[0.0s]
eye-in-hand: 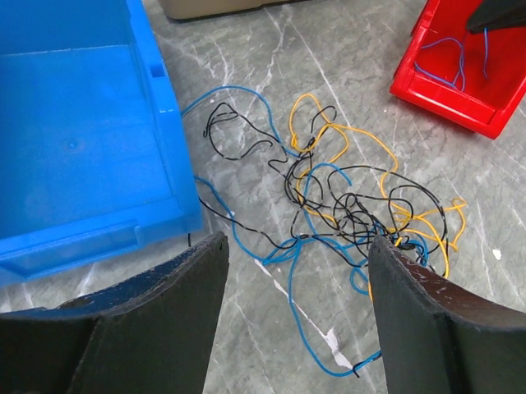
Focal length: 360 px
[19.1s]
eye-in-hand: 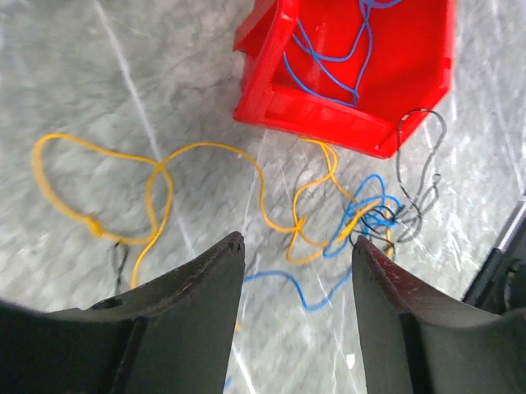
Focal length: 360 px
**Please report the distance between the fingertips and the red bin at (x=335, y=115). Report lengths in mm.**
It's 101 mm.

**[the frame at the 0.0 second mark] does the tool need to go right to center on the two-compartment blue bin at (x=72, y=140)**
No

